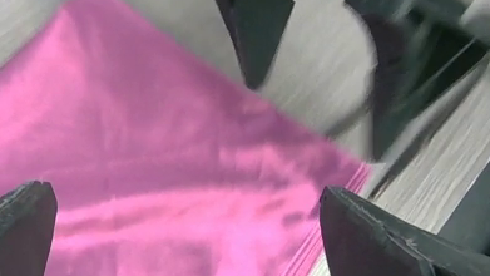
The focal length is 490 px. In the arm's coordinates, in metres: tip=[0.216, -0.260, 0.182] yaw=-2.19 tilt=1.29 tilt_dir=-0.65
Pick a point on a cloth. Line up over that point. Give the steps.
Cloth: at (188, 185)
Spot straight below the gripper: (153, 275)
Error right in the image ≈ 0.021 m
Error up in the image ≈ 0.057 m
Image right, in the arm's axes = (cos(yaw), sin(yaw)) = (cos(-2.19), sin(-2.19)) = (-0.580, -0.814)
Image up, in the arm's axes = (-sin(yaw), cos(yaw)) = (0.814, -0.580)
Move = error right * image right + error up * image up = 0.021 * (-0.580, -0.814) + 0.057 * (0.814, -0.580) = (0.034, -0.050) m
Goal = tip + move = (0.216, -0.260) + (0.034, -0.050) = (0.250, -0.310) m
Distance to move = sqrt(0.034^2 + (-0.050)^2) = 0.060 m
Lined up already (within 0.02 m)? 0.060 >= 0.02, so no
